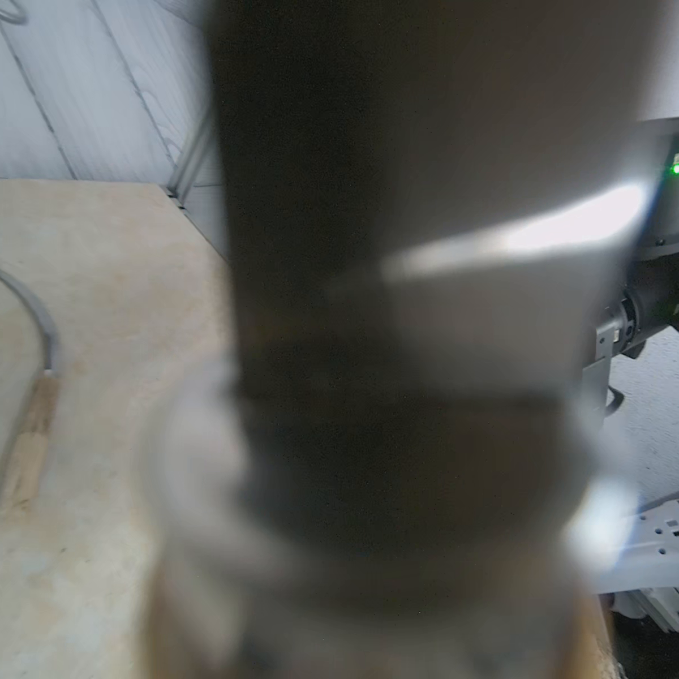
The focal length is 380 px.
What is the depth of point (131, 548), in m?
0.34
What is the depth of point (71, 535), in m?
0.32
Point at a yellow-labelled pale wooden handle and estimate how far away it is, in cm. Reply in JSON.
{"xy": [25, 458], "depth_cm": 33.0}
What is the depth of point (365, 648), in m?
0.07
